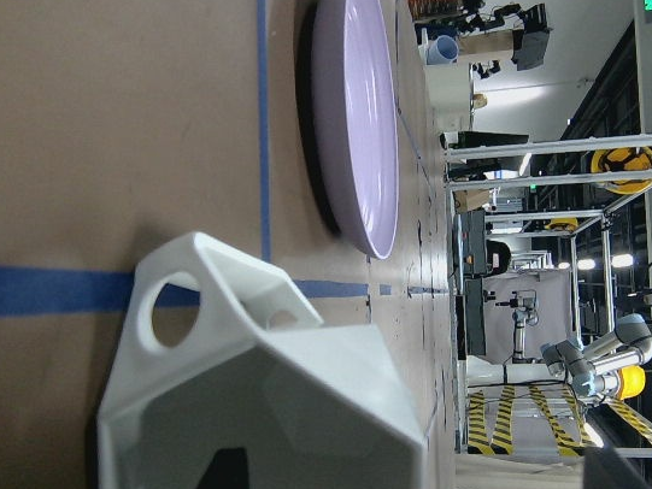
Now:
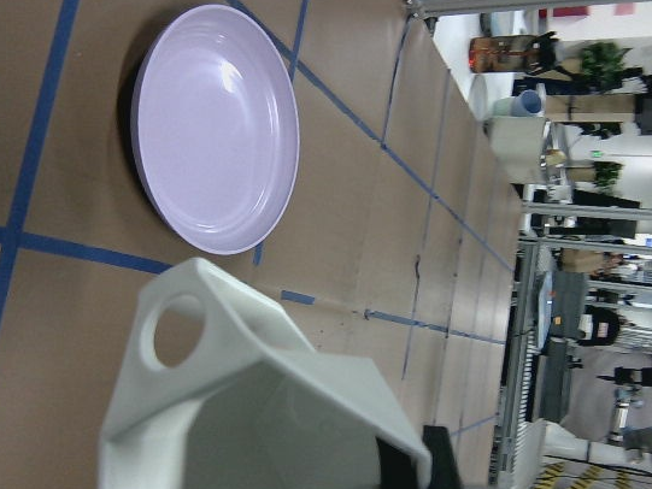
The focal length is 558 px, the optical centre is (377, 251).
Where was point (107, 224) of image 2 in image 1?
[307, 250]
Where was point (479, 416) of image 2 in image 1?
[448, 366]
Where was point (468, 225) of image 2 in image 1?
[430, 182]
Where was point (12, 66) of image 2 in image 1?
[240, 54]
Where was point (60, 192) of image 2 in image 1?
[282, 219]
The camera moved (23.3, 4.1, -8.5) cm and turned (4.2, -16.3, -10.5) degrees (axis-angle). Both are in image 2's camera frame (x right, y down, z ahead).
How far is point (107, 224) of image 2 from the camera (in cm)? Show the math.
In image 1: (307, 250)
Lens distortion: small
Corrected for the turn = (307, 250) rotated by (-4.2, 16.3, 10.5) degrees = (464, 293)
Parallax in x = 464 - 107 = 357 px
Pixels from centre = 464 - 377 = 87 px
Depth = (focal length · move right - pixels from centre · move ahead) / parallax = (558 · 23.3 - 87 · (-8.5)) / 357 = (13001.4 - (-739.5)) / 357 = 13740.9 / 357 = 38.5 cm
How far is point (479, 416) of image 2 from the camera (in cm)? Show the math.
In image 1: (448, 366)
Lens distortion: small
Corrected for the turn = (448, 366) rotated by (-4.2, 16.3, 10.5) degrees = (593, 448)
Parallax in x = 593 - 479 = 114 px
Pixels from centre = 593 - 377 = 216 px
Depth = (focal length · move right - pixels from centre · move ahead) / parallax = (558 · 23.3 - 216 · (-8.5)) / 114 = (13001.4 - (-1836)) / 114 = 14837.4 / 114 = 130.2 cm
